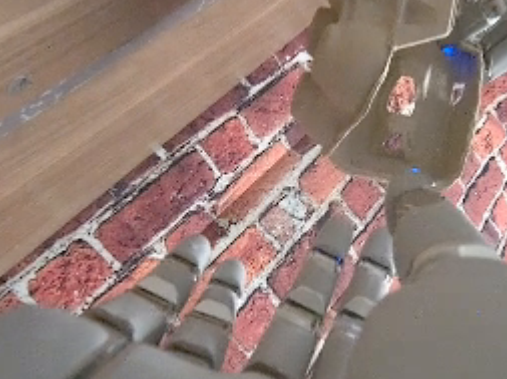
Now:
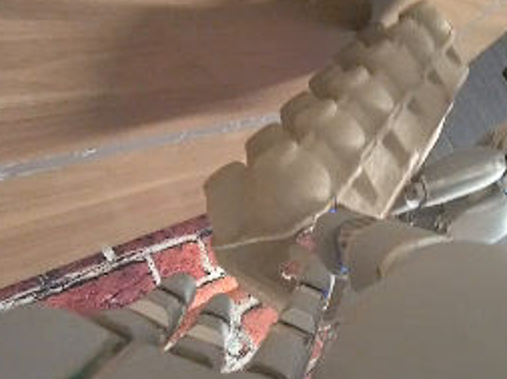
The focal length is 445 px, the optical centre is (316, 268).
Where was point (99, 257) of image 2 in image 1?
[154, 158]
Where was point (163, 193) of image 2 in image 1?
[195, 74]
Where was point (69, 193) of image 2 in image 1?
[115, 98]
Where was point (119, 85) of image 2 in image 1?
out of view
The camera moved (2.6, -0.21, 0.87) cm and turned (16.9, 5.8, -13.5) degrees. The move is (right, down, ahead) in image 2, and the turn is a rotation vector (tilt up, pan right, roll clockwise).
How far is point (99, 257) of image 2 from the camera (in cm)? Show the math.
In image 1: (154, 158)
Lens distortion: small, but non-square pixels can throw off triangulation
Depth by eye ≈ 61.4 cm
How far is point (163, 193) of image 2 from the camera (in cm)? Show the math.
In image 1: (195, 74)
Lens distortion: small, but non-square pixels can throw off triangulation
Depth by eye ≈ 54.3 cm
